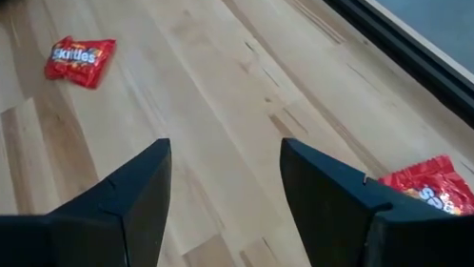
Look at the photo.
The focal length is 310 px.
How close are the fingertips to the red candy @ column 79, row 58, distance-wise? In cm, please.

31.8 cm

Check whether the red packet @ column 428, row 180 sits less than 40 cm away from the jaw tips.

Yep

